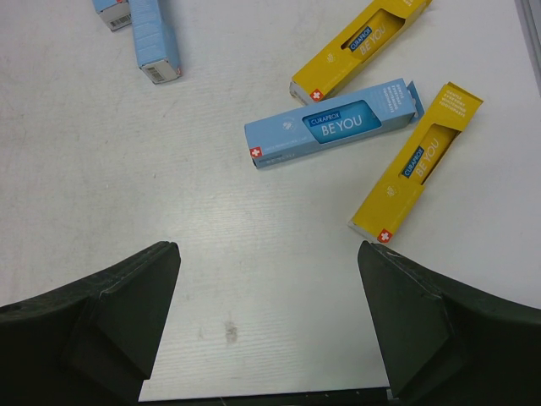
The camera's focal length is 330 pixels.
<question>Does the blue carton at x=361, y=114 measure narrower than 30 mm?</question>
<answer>no</answer>
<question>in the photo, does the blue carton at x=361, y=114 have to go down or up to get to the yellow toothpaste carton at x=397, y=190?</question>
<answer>down</answer>
